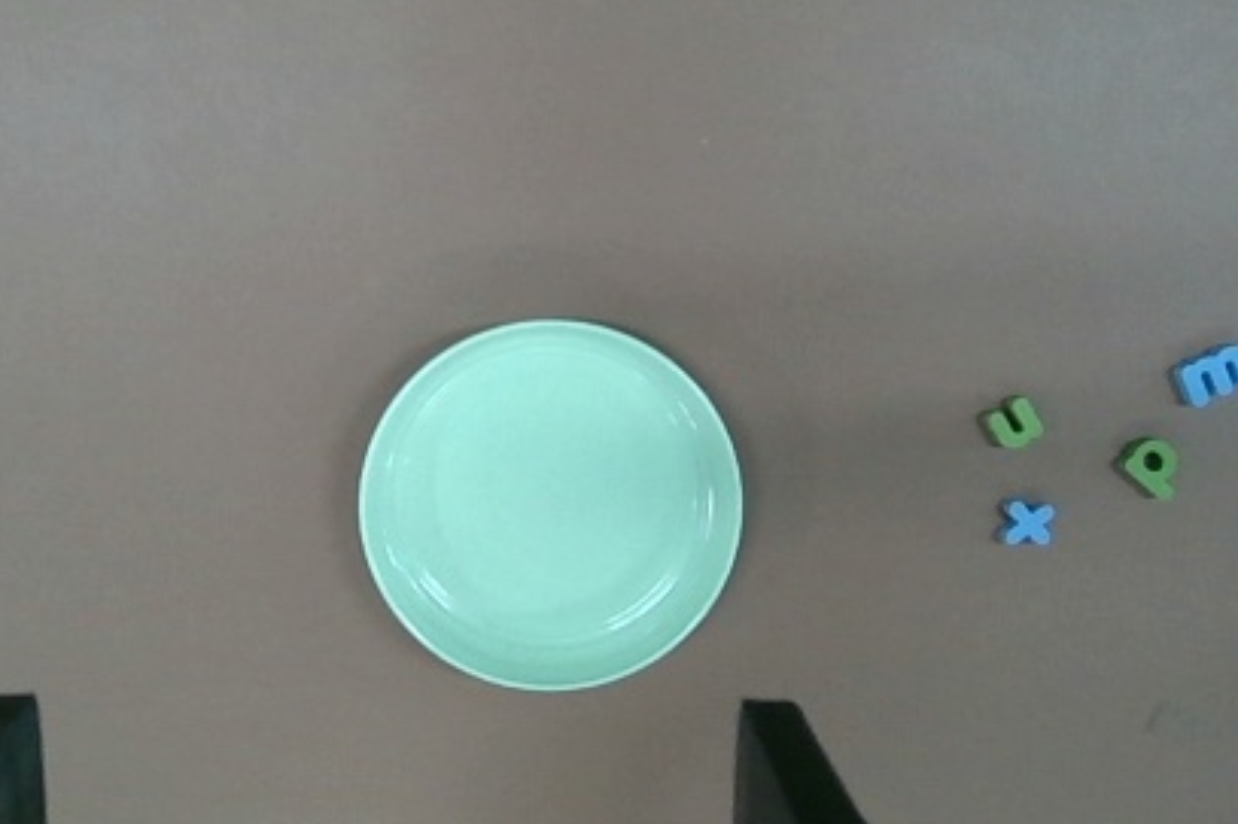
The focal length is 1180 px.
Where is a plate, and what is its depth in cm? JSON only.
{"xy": [552, 491], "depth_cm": 63.9}
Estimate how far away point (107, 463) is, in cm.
64.4
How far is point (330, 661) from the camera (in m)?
0.656
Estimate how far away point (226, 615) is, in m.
0.653
